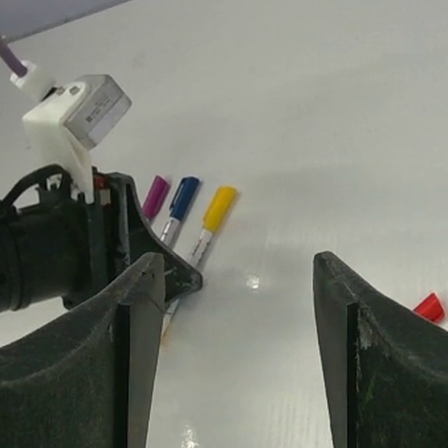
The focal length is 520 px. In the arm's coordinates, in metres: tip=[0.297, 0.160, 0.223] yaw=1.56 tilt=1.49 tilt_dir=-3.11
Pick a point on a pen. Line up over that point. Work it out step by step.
Pen: at (182, 202)
Going straight down, the gripper lands at: (415, 405)
Gap right in the image ≈ -0.163 m
Gap up in the image ≈ 0.186 m
Image right, in the arm's axes = (cos(yaw), sin(yaw)) = (cos(1.56), sin(1.56)) = (0.011, 1.000)
Image up, in the arm's axes = (-sin(yaw), cos(yaw)) = (-1.000, 0.011)
Move = gap right × image right + gap up × image up = -0.163 × (0.011, 1.000) + 0.186 × (-1.000, 0.011) = (-0.188, -0.161) m
Target = tip + move = (0.297, 0.160) + (-0.188, -0.161) = (0.109, -0.001) m
Length of the move = √((-0.188)² + (-0.161)²) = 0.248 m
Lined up already (within 0.02 m)? 0.248 ≥ 0.02, so no
